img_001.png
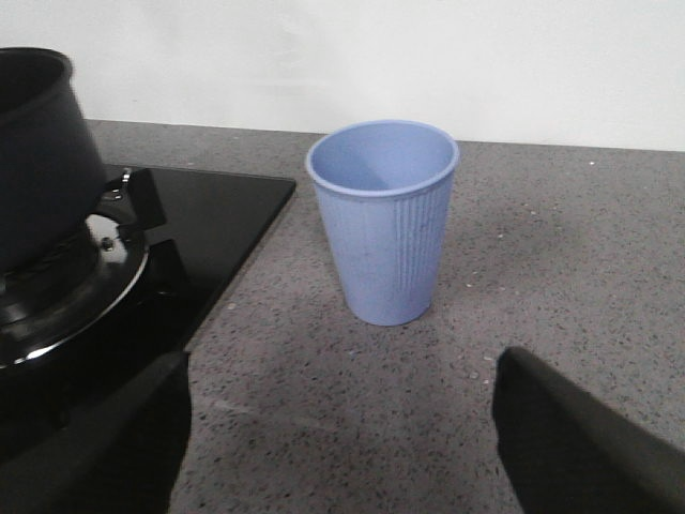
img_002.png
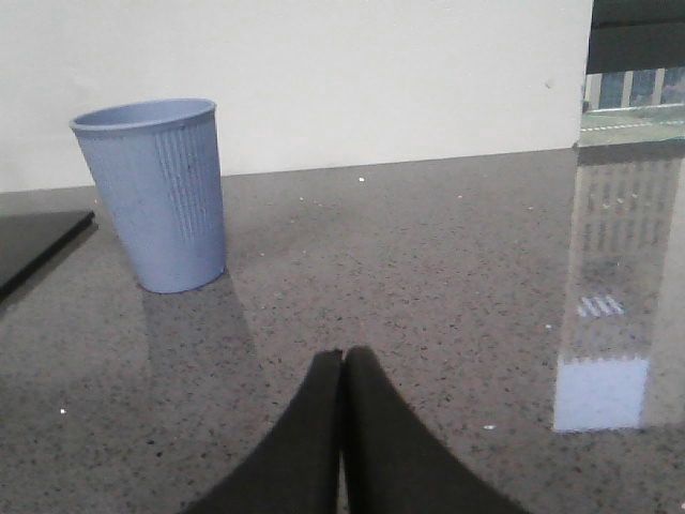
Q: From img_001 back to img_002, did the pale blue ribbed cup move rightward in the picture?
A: No
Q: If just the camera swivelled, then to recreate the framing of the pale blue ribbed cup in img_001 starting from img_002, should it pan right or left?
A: Left
